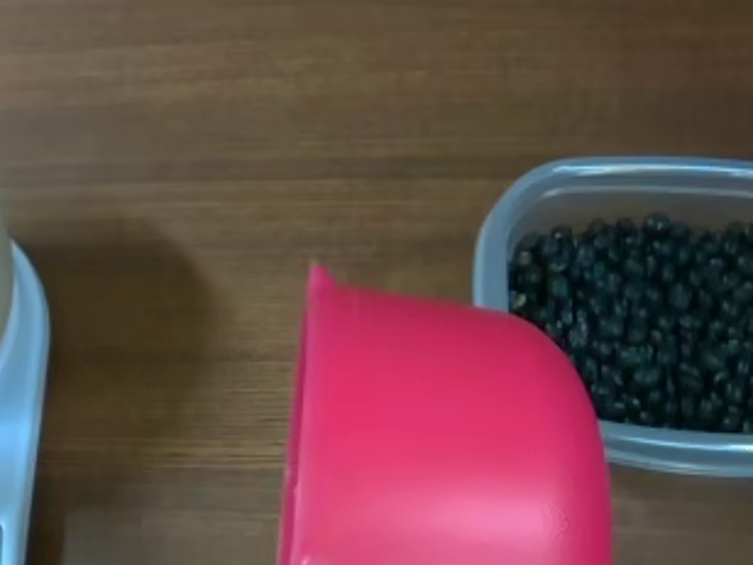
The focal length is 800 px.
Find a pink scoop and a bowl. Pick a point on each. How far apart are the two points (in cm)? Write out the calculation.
Pink scoop: pixel (448, 527), depth ≈ 10.8 cm
Bowl: pixel (707, 194), depth ≈ 30.7 cm
Offset in the image plane ≈ 17.0 cm
Depth offset = 30.7 - 10.8 = 19.9 cm
Distance = sqrt(offset in the image plane^2 + depth offset^2) = sqrt(17.0^2 + 19.9^2) = 26.2 cm
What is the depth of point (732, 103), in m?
0.403
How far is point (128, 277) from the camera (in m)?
0.392
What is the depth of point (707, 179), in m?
0.304
